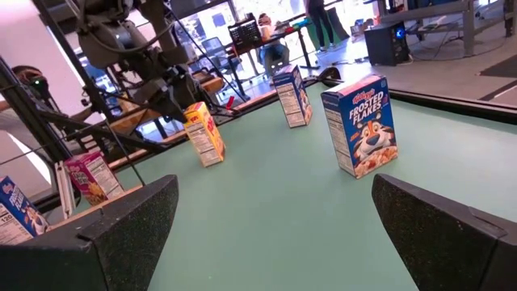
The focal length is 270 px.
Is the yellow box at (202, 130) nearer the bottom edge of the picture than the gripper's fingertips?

no

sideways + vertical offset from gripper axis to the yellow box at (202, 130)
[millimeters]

left: 124, down: 103

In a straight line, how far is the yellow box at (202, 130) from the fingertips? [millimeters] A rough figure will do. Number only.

446

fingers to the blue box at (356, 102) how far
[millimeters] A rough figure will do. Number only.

255

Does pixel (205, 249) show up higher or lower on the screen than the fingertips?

lower

